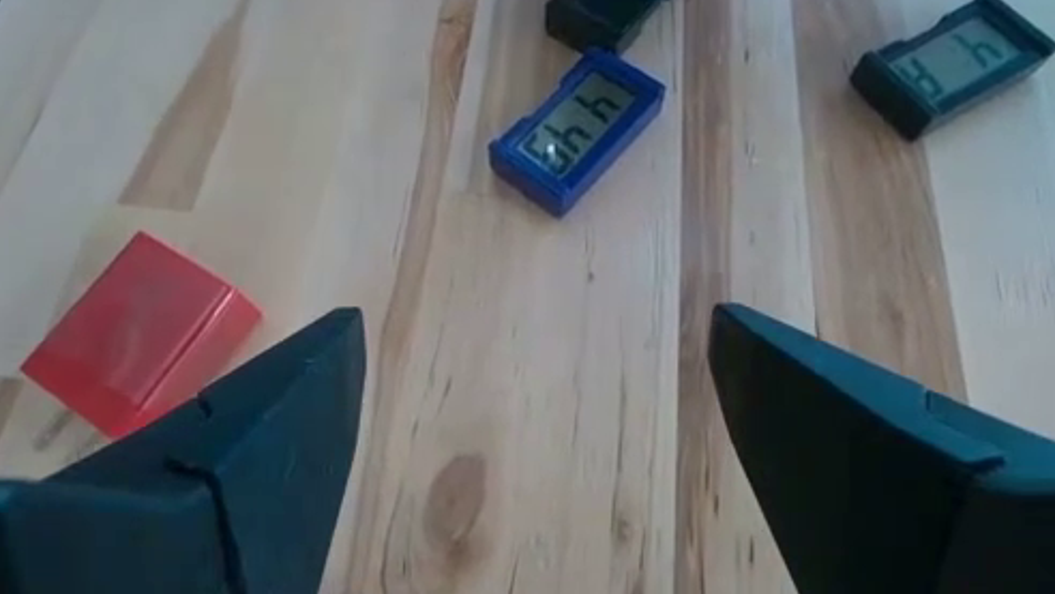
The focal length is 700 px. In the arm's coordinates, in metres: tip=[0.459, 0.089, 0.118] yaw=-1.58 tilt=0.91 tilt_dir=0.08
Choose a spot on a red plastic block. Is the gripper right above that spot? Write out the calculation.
Red plastic block: at (138, 331)
Going straight down, the gripper lands at: (564, 476)
Gap right in the picture ≈ -0.128 m
Gap up in the picture ≈ 0.039 m
Picture right, in the arm's axes = (cos(yaw), sin(yaw)) = (cos(-1.58), sin(-1.58)) = (-0.009, -1.000)
Picture up, in the arm's axes = (-sin(yaw), cos(yaw)) = (1.000, -0.009)
Move = gap right × picture right + gap up × picture up = -0.128 × (-0.009, -1.000) + 0.039 × (1.000, -0.009) = (0.040, 0.128) m
Target = tip + move = (0.459, 0.089) + (0.040, 0.128) = (0.499, 0.217) m
Length of the move = √(0.040² + 0.128²) = 0.134 m
Lined up (within 0.02 m)? 0.134 ≥ 0.02, so no
